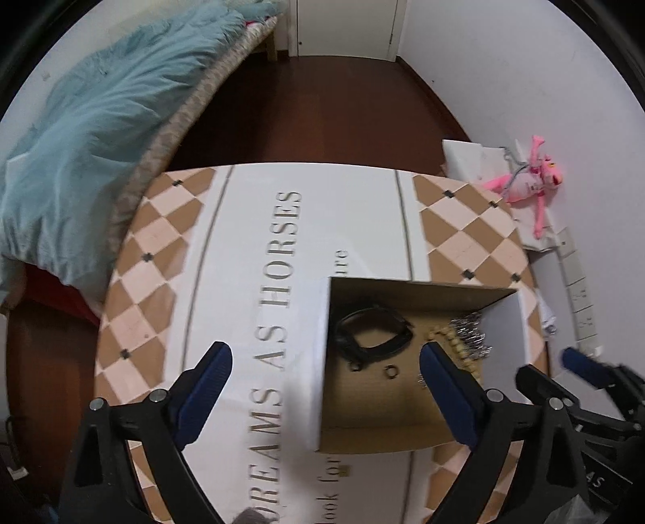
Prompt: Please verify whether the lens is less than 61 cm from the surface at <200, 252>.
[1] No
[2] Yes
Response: 2

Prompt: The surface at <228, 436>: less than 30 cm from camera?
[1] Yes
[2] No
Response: 1

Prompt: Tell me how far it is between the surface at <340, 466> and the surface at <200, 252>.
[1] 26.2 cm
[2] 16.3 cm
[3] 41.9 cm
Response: 1

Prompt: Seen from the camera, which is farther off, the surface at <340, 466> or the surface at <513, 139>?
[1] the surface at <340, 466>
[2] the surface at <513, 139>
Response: 2

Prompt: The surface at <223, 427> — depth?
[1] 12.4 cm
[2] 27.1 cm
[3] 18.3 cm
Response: 3

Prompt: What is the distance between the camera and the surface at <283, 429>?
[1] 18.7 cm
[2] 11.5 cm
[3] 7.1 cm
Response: 1

